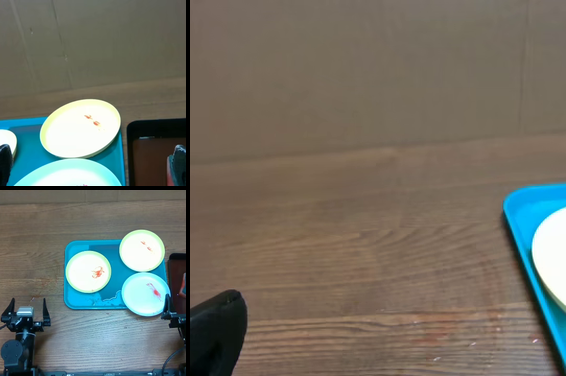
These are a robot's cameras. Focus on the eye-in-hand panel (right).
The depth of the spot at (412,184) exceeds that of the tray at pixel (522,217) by 11.4 cm.
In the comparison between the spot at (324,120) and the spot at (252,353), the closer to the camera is the spot at (252,353).
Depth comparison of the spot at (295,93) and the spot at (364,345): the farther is the spot at (295,93).
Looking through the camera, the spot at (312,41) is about 55.7 cm away.
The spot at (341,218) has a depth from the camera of 44.3 cm.
